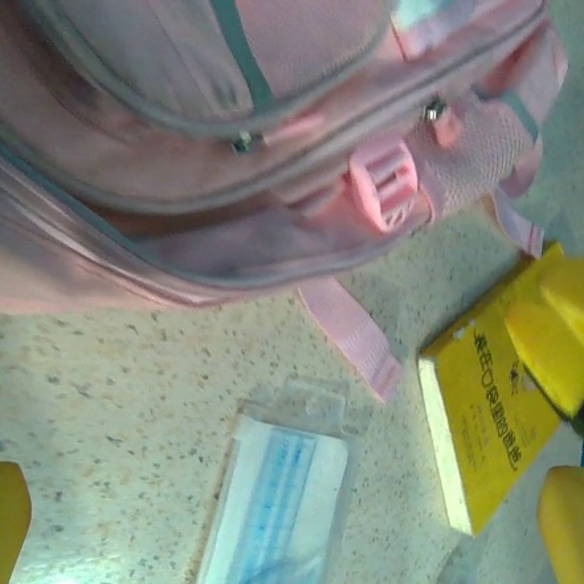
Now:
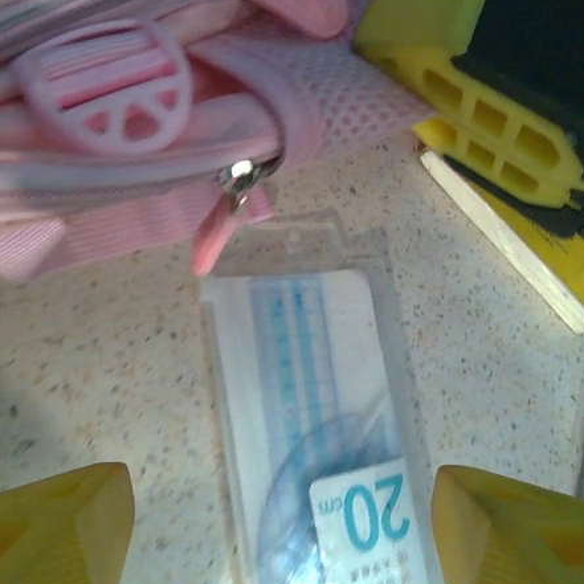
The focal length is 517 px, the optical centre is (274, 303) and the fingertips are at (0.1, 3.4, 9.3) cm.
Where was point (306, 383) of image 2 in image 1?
[274, 526]
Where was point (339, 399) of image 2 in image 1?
[290, 545]
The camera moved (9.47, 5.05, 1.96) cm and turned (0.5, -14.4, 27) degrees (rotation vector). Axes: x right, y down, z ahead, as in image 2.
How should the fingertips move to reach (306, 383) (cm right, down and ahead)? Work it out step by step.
In image 1: (274, 526)
Lens distortion: small
Corrected for the turn = (274, 526) rotated by (-0.5, 14.4, -27) degrees = (513, 487)
Parallax in x = 513 - 306 = 207 px
Pixels from centre = 513 - 274 = 239 px
Depth = (focal length * move right - pixels from centre * move ahead) / parallax = (517 * 9.47 - 239 * 1.96) / 207 = (4895.99 - 468.44) / 207 = 4427.55 / 207 = 21.4 cm
Right of the camera = (x - centre x) * depth / focal length = (306 - 274) * 21.4 / 517 = 1.3 cm
Down from the camera = (y - centre y) * depth / focal length = (383 - 303) * 21.4 / 517 = 3.3 cm
Offset = (right, down, depth) - fingertips = (1.3, 3.3, 21.4) - (0.1, 3.4, 9.3) = (1.2, -0.1, 12.1) cm
Between the fingers? no
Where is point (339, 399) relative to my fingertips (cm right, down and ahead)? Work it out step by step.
In image 1: (290, 545)
Lens distortion: small
Corrected for the turn = (290, 545) rotated by (-0.5, 14.4, -27) degrees = (539, 500)
Parallax in x = 539 - 339 = 200 px
Pixels from centre = 539 - 274 = 265 px
Depth = (focal length * move right - pixels from centre * move ahead) / parallax = (517 * 9.47 - 265 * 1.96) / 200 = (4895.99 - 519.4) / 200 = 4376.59 / 200 = 21.9 cm
Right of the camera = (x - centre x) * depth / focal length = (339 - 274) * 21.9 / 517 = 2.8 cm
Down from the camera = (y - centre y) * depth / focal length = (399 - 303) * 21.9 / 517 = 4.1 cm
Offset = (right, down, depth) - fingertips = (2.8, 4.1, 21.9) - (0.1, 3.4, 9.3) = (2.7, 0.7, 12.6) cm
Between the fingers? no
